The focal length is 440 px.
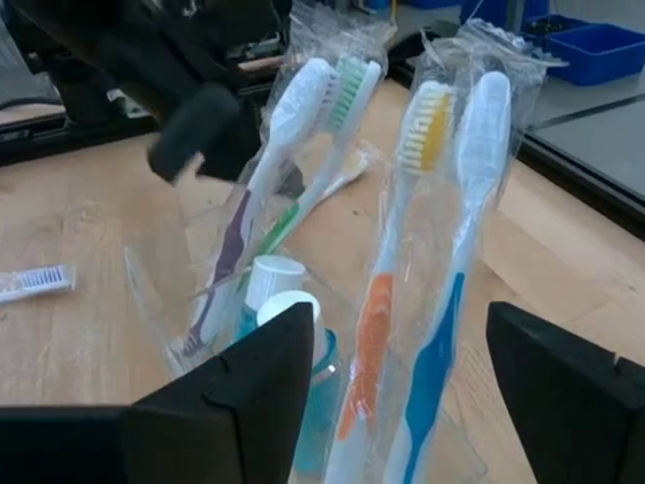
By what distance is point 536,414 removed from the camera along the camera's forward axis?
79 millimetres

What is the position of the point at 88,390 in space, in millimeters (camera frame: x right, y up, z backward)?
(-131, -84, -255)

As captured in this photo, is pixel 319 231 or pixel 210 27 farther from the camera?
pixel 319 231

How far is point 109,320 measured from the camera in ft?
0.965

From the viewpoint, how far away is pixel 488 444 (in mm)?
200

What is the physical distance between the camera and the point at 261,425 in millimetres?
69

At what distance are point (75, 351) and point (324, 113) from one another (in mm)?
228

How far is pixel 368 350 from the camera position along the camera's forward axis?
150 millimetres

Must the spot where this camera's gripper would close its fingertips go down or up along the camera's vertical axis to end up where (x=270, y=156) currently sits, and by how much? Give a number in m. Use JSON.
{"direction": "up", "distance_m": 0.048}

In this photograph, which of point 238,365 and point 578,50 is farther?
point 578,50

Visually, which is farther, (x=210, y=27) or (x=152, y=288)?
(x=152, y=288)

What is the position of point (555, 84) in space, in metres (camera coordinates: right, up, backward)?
(1.445, 0.979, -2.568)

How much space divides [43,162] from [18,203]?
8.1 cm

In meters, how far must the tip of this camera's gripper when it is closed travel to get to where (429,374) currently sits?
0.036

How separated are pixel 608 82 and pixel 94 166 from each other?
300.0 cm

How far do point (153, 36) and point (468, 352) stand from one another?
259 mm

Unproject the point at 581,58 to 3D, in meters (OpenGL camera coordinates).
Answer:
(1.520, 1.078, -2.418)

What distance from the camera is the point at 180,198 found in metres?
0.402

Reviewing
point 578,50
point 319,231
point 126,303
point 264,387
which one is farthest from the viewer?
point 578,50

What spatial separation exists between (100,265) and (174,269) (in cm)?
6.0

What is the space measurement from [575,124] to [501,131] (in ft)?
8.141

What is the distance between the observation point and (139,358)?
268mm

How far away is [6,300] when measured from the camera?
320 mm

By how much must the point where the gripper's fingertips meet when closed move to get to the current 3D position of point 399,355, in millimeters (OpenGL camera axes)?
(8, -21, -43)

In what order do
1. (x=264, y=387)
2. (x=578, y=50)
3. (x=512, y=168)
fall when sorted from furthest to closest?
1. (x=578, y=50)
2. (x=512, y=168)
3. (x=264, y=387)

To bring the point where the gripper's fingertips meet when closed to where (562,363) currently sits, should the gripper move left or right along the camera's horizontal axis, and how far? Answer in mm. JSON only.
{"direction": "right", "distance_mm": 21}

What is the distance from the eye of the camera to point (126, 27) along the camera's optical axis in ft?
0.848
